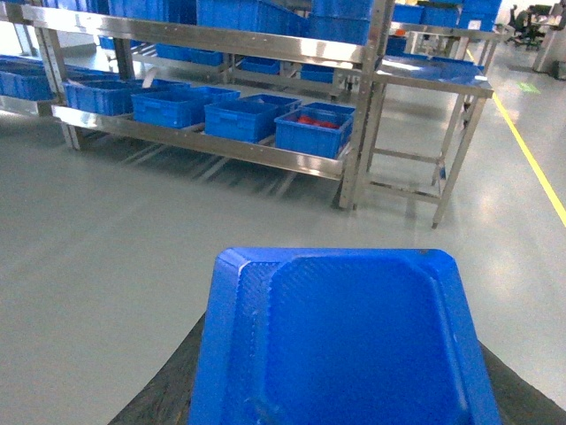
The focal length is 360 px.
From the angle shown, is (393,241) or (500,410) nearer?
(500,410)

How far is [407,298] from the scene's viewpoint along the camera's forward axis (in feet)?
0.22

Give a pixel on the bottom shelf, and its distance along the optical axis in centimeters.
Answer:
(203,142), 201.0 centimeters

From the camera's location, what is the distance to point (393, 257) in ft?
0.23

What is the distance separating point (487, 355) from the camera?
6.7 cm

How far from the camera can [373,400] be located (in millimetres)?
62

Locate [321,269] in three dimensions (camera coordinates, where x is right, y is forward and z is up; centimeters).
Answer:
(0.6, 6.7, -0.9)

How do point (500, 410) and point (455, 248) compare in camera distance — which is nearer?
point (500, 410)

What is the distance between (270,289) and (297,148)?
1.86 meters

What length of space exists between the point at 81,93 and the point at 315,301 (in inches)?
100.37

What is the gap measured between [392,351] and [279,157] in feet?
6.17

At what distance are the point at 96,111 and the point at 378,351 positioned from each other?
251.0cm

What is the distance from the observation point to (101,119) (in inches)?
84.93

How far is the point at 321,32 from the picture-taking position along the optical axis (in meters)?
1.96

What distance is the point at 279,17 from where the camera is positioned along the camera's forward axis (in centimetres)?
187.9

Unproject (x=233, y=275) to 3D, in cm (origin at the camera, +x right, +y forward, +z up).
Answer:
(-1.1, 6.7, -1.0)

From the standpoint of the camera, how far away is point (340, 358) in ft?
0.21

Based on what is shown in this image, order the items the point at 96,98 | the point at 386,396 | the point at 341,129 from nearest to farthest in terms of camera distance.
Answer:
the point at 386,396
the point at 341,129
the point at 96,98
